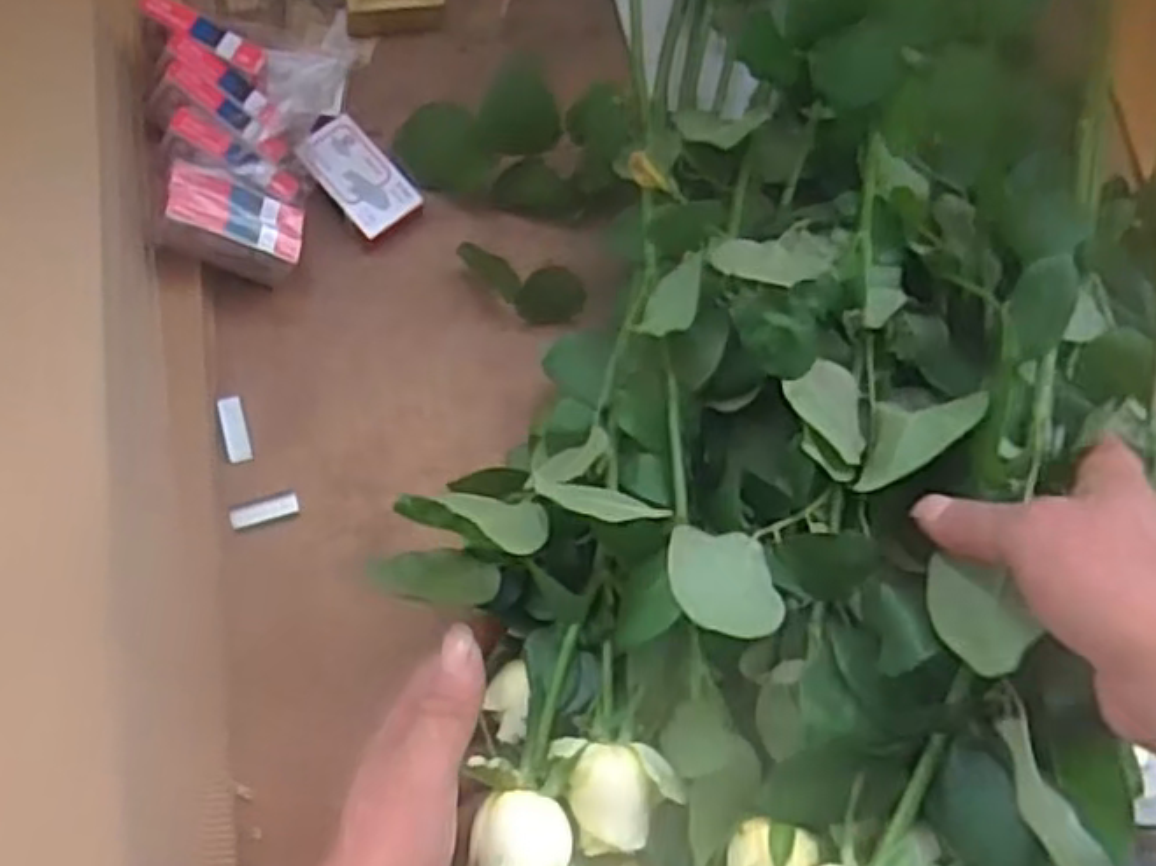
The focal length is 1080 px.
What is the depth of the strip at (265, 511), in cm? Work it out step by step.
Edge pixels: (228, 521), (301, 502)
Physical span: about 3.9 cm
Apparent span = sqrt((301 - 228)^2 + (521 - 502)^2) = 75 px
Depth = focal length * physical span / apparent span = 1080 * 3.9 / 75 = 56.2 cm
